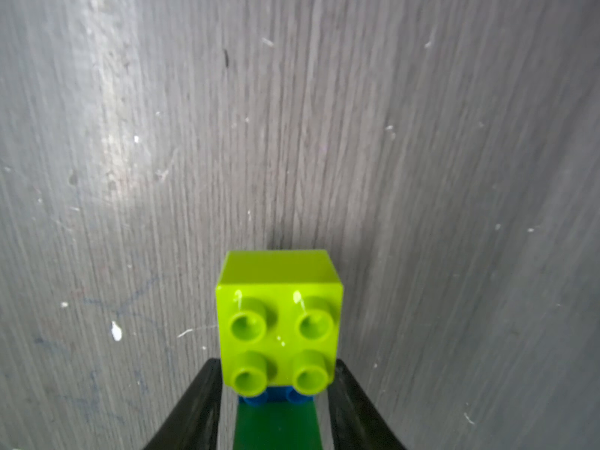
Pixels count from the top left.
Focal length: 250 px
what depth is the lime-on-blue chunk located at x=279, y=311 at
Approximately 6.4 cm.
what depth is the spot at pixel x=66, y=63 at
Approximately 7.3 cm.
what depth is the spot at pixel x=90, y=166 at
Approximately 8.4 cm.
what depth is the spot at pixel x=565, y=88 at
Approximately 9.3 cm.
what depth is the spot at pixel x=287, y=52 at
Approximately 7.9 cm.
